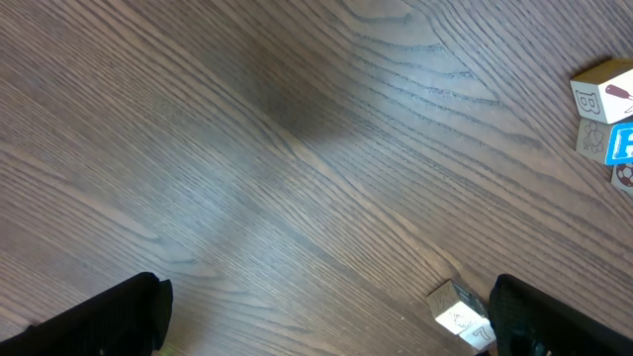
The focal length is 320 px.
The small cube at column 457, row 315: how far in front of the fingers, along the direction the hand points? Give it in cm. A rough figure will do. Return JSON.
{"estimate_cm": 13}
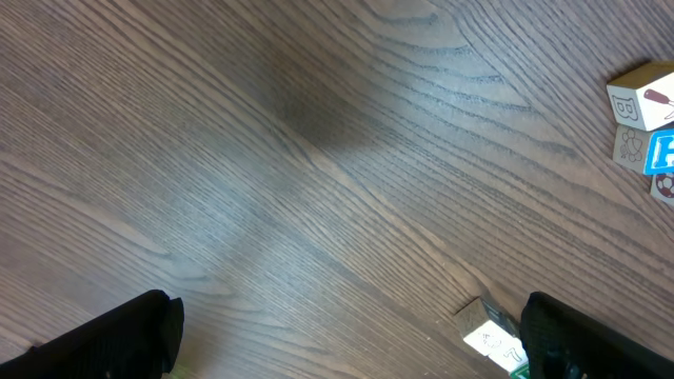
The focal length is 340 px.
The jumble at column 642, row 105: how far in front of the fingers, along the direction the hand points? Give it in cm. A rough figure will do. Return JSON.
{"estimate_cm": 14}
